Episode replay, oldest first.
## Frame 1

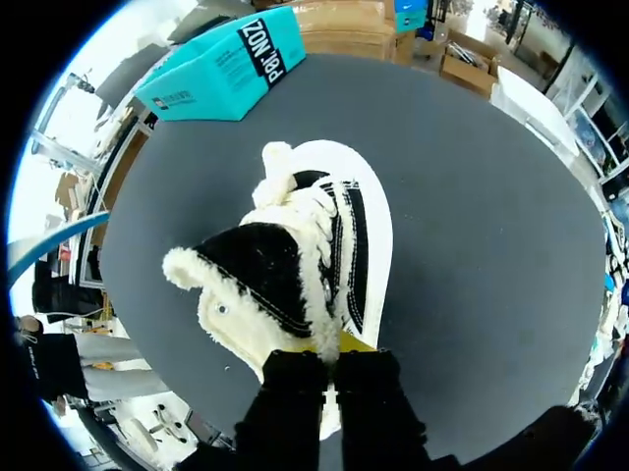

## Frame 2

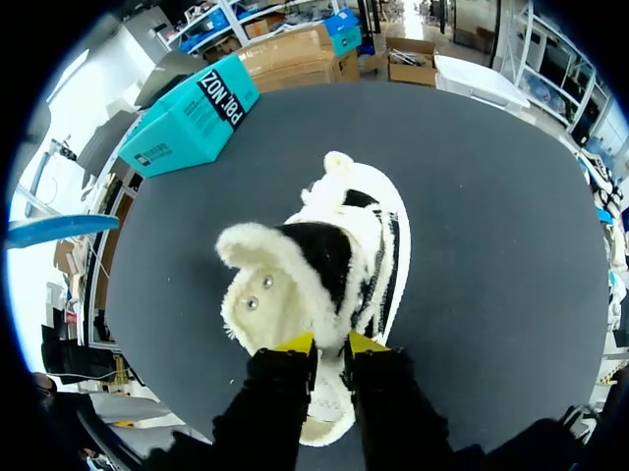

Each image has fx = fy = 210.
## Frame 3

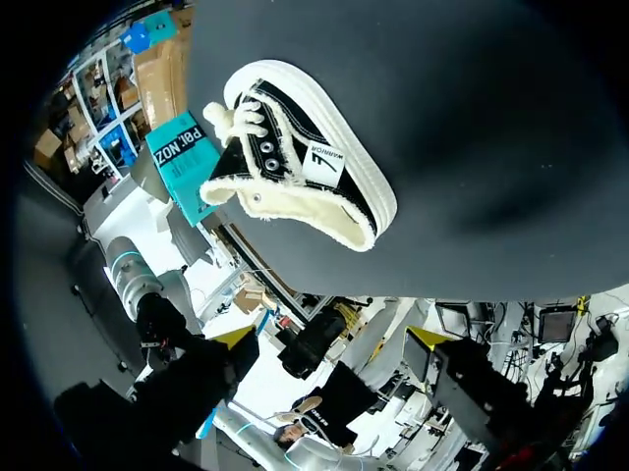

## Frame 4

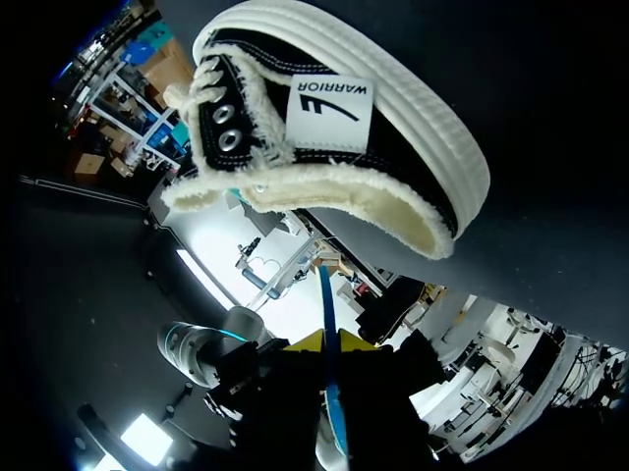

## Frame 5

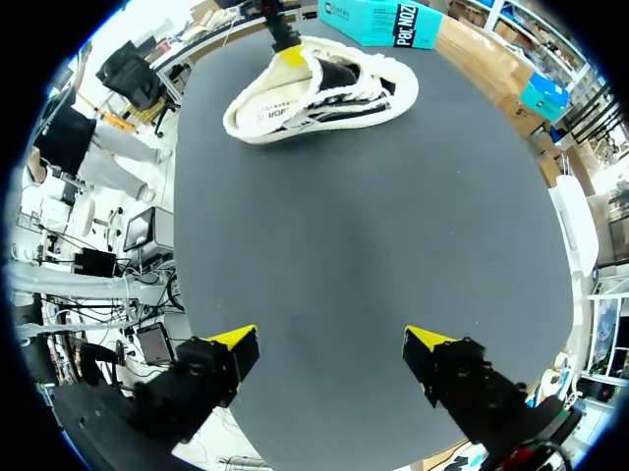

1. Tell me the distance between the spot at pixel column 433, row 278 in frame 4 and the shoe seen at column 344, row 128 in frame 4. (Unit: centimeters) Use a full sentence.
The straight-line distance between the spot at pixel column 433, row 278 in frame 4 and the shoe seen at column 344, row 128 in frame 4 is 26.7 centimeters.
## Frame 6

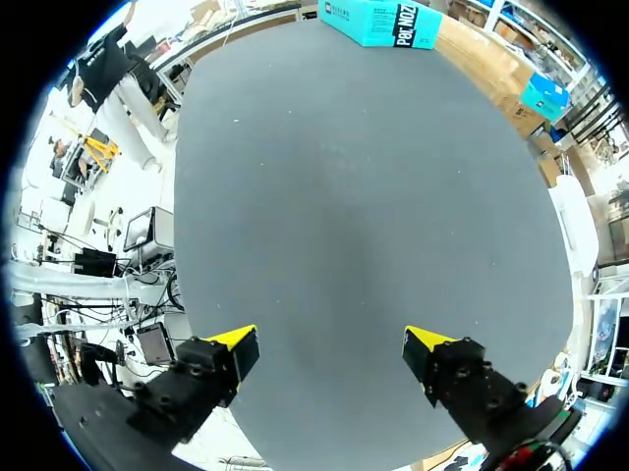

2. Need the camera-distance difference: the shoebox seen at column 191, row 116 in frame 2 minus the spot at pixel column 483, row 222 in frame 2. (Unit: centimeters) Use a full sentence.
The extra depth of the shoebox seen at column 191, row 116 in frame 2 over the spot at pixel column 483, row 222 in frame 2 is 4.4 centimeters.
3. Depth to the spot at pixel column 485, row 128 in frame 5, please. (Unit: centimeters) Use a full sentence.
The photo places the spot at pixel column 485, row 128 in frame 5 at a depth of 25.3 centimeters.
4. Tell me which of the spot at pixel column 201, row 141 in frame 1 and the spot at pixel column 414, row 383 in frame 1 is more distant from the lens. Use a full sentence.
Comparing the spot at pixel column 201, row 141 in frame 1 with the spot at pixel column 414, row 383 in frame 1, the object at greater depth is the spot at pixel column 201, row 141 in frame 1.
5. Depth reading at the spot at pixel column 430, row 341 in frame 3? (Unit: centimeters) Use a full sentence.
From where the picture was taken, the spot at pixel column 430, row 341 in frame 3 is about 7.9 centimeters away.
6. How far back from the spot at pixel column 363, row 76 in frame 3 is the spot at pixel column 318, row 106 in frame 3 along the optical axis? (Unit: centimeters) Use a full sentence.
Subtracting the depth of the spot at pixel column 363, row 76 in frame 3 from that of the spot at pixel column 318, row 106 in frame 3 gives 3.6 centimeters.
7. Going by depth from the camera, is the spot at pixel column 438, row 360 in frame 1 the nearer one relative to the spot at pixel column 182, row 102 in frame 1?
yes
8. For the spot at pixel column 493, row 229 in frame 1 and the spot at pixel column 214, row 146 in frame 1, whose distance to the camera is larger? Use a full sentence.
Between the spot at pixel column 493, row 229 in frame 1 and the spot at pixel column 214, row 146 in frame 1, the greater distance from the camera belongs to the spot at pixel column 214, row 146 in frame 1.
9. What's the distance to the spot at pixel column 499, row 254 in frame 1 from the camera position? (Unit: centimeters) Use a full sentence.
The spot at pixel column 499, row 254 in frame 1 appears at a camera distance of 17.6 centimeters.
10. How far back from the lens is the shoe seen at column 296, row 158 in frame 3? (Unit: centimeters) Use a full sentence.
The distance between the camera and the shoe seen at column 296, row 158 in frame 3 comes out to 16.2 centimeters.
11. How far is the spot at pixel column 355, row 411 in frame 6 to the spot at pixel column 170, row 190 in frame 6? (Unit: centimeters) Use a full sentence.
The spot at pixel column 355, row 411 in frame 6 and the spot at pixel column 170, row 190 in frame 6 sit about 165.5 centimeters from each other.
